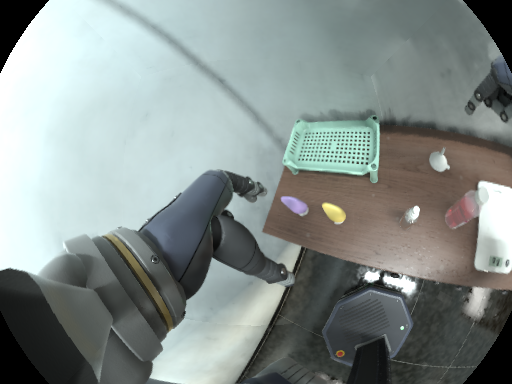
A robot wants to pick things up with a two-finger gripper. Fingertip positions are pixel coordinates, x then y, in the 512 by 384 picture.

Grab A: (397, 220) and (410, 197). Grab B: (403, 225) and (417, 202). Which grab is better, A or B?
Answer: B

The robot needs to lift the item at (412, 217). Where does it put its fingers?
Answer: [[405, 207], [418, 222]]

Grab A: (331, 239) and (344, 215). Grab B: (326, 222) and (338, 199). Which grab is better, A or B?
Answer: B

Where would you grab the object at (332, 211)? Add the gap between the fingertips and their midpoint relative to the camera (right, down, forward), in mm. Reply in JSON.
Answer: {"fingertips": [[329, 219], [336, 203]], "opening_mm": 38, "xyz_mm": [170, 43, 347]}

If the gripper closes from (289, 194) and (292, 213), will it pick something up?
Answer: Yes

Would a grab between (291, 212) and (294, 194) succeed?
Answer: Yes

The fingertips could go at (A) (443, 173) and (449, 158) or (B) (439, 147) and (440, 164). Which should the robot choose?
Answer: B

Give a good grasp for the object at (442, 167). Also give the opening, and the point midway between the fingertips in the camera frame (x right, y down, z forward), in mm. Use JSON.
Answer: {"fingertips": [[434, 149], [448, 160]], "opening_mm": 49, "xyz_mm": [469, -93, 236]}

